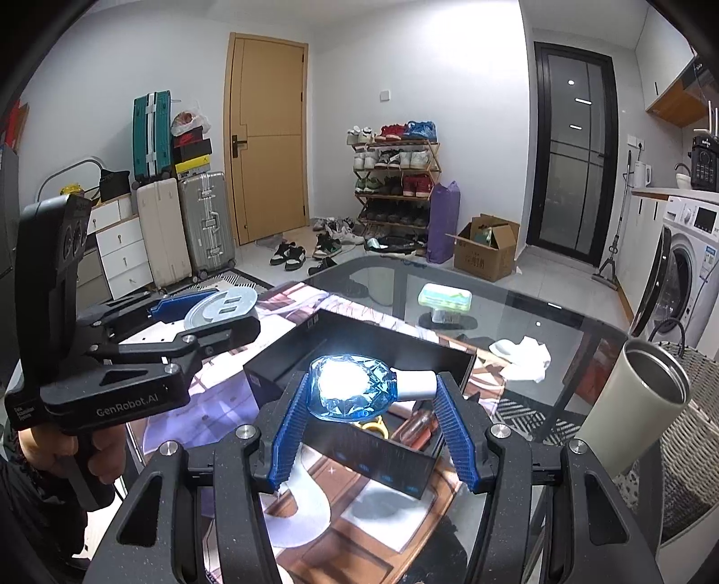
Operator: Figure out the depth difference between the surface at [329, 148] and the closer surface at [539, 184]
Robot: Around 46 cm deeper.
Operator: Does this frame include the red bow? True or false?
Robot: false
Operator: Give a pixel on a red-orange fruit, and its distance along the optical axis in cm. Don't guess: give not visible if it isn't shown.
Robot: not visible
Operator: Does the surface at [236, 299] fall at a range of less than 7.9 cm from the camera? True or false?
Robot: false
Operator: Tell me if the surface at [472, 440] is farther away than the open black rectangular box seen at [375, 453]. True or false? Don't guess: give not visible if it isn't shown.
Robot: false
